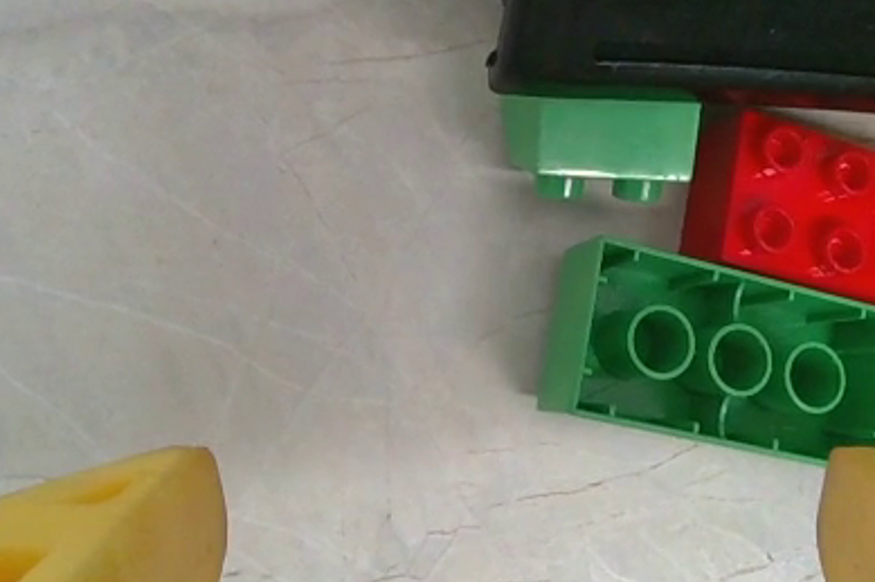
For someone opposite the camera, to bring the green lego near 565,140 closer to the red lego near 795,205, should I say move it to your left or right?
[A] left
[B] right
[A]
Would pushing the red lego near 795,205 toward the gripper mean moving it leftward in the camera's view?
[A] no
[B] yes
[B]
Which half of the photo would you search to find the green plastic brick near 666,342, right or left?
[A] right
[B] left
[A]
